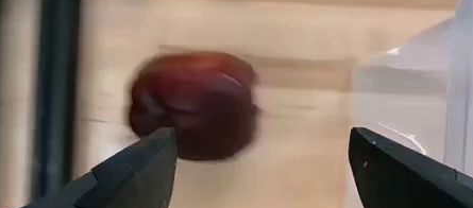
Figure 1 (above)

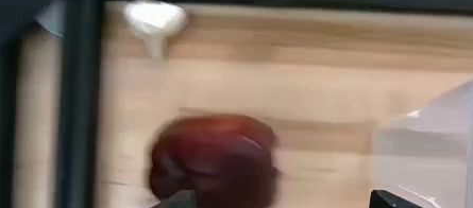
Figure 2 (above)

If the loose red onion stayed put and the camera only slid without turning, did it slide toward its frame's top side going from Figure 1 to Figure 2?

yes

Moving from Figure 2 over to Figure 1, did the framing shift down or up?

down

